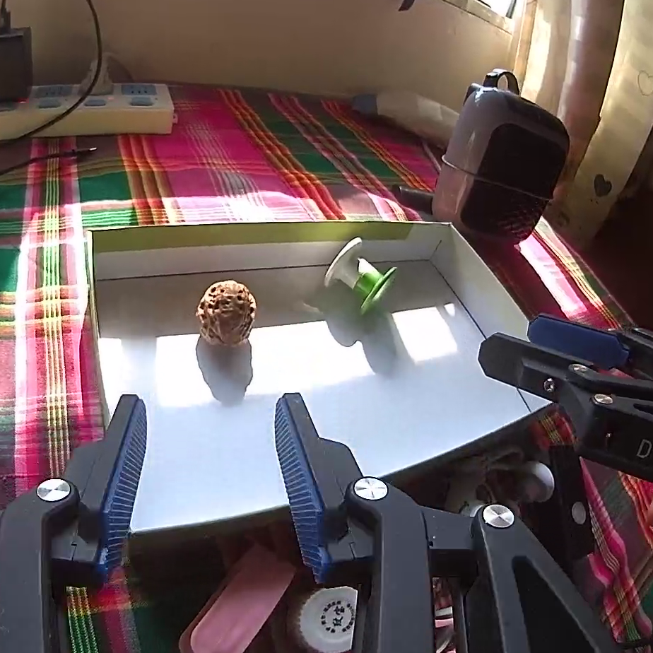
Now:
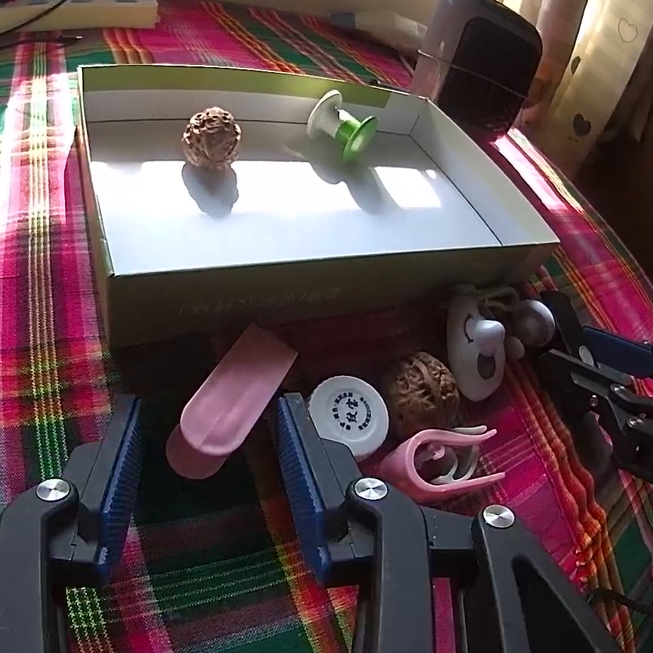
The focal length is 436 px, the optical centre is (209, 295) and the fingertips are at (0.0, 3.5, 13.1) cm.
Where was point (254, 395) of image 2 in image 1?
[255, 616]
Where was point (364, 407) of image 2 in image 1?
[350, 612]
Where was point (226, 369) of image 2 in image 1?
[230, 594]
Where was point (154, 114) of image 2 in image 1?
[170, 270]
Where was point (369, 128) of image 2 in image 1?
[389, 281]
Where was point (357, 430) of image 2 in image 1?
[340, 632]
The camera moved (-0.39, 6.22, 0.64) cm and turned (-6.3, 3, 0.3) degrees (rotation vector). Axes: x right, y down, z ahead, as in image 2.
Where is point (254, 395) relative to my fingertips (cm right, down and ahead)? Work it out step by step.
Match in image 1: (255, 616)
Lens distortion: too large to triangulate
Depth by eye ≈ 11.6 cm
Right of the camera = (x - centre x) × depth / focal length = (254 - 209) × 11.6 / 436 = 1.2 cm
Down from the camera = (y - centre y) × depth / focal length = (395 - 295) × 11.6 / 436 = 2.7 cm
From the fingertips = (right, down, depth) - fingertips = (1.2, 2.7, 11.6) - (0.0, 3.5, 13.1) = (1.2, -0.8, -1.5) cm
Between the fingers? maybe
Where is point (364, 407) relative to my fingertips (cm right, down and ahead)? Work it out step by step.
Match in image 1: (350, 612)
Lens distortion: too large to triangulate
Depth by eye ≈ 12.3 cm
Right of the camera ≈ 4.7 cm
Down from the camera ≈ 3.4 cm
From the fingertips = (right, down, depth) - fingertips = (4.7, 3.4, 12.3) - (0.0, 3.5, 13.1) = (4.7, -0.1, -0.8) cm
Between the fingers? maybe
